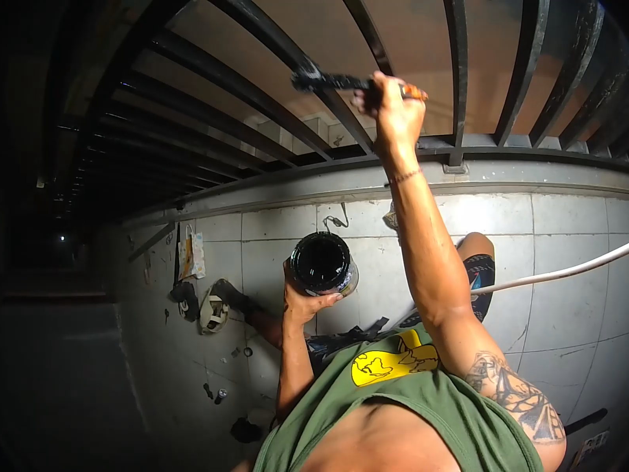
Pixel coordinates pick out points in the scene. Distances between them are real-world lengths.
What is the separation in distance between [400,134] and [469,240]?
19.20 inches

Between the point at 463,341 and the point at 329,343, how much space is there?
1.581 ft

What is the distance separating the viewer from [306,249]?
0.405 metres

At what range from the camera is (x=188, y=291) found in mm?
1304

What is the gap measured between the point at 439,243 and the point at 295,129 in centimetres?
35.3

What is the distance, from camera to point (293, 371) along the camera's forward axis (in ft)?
1.264

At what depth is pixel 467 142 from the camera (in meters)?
0.437

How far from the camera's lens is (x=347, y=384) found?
0.953 feet

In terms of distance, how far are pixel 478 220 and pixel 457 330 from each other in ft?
1.868

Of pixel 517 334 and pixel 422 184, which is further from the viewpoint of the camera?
pixel 517 334

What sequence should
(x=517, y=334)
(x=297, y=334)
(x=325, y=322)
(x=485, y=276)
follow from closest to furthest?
(x=297, y=334), (x=485, y=276), (x=517, y=334), (x=325, y=322)

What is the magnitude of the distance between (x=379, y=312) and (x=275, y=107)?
0.710 meters

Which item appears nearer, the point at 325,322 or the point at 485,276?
the point at 485,276

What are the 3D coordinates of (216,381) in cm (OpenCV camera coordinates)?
(-61.5, 91.2, 123.2)

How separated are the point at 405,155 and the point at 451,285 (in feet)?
0.555

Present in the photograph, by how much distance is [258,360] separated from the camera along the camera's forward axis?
106.4 centimetres

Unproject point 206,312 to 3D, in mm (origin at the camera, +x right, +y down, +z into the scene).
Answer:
(-521, 366, 1040)

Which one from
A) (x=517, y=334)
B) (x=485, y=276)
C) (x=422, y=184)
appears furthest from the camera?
(x=517, y=334)

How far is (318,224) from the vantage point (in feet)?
3.052

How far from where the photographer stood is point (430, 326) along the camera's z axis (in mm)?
290

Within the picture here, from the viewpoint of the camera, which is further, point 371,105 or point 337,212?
point 337,212

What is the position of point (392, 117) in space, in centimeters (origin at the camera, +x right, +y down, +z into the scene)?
(8.7, -13.3, 23.7)

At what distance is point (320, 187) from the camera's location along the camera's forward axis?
791mm
